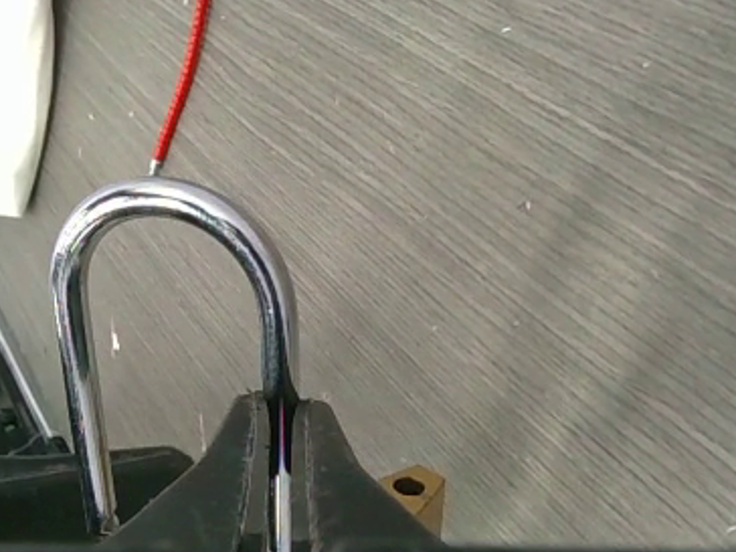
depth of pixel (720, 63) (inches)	8
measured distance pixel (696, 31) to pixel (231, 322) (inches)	9
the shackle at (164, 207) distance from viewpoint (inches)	5
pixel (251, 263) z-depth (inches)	5
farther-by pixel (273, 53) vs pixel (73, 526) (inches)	5
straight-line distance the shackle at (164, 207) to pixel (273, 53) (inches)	9
